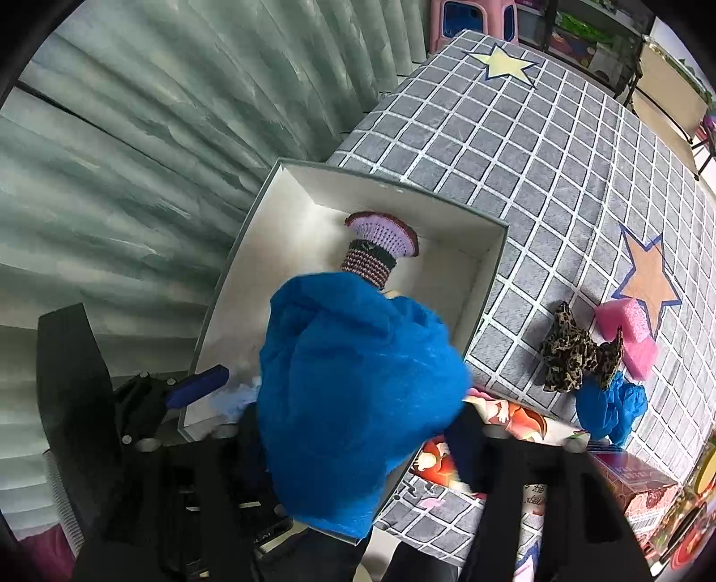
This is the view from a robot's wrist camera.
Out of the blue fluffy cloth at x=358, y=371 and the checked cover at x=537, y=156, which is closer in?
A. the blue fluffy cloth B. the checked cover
A
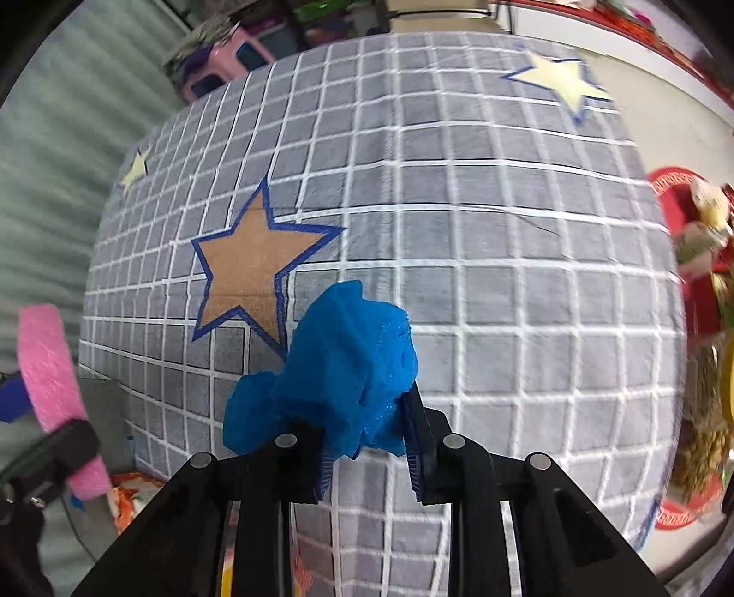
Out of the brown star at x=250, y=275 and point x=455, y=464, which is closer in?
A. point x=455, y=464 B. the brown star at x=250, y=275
A
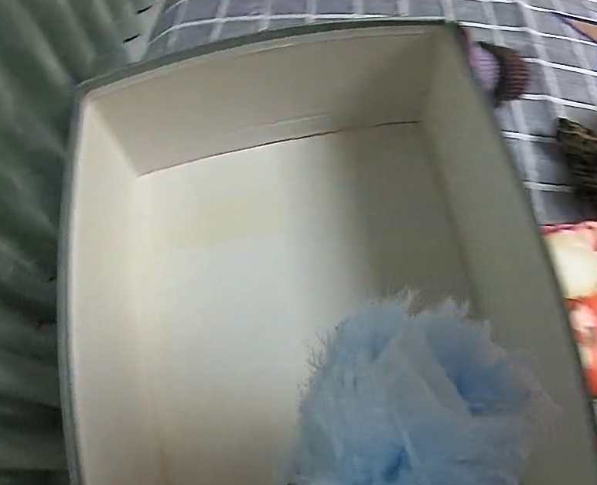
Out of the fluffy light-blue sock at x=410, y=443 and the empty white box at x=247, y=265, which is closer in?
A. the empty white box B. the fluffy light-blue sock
B
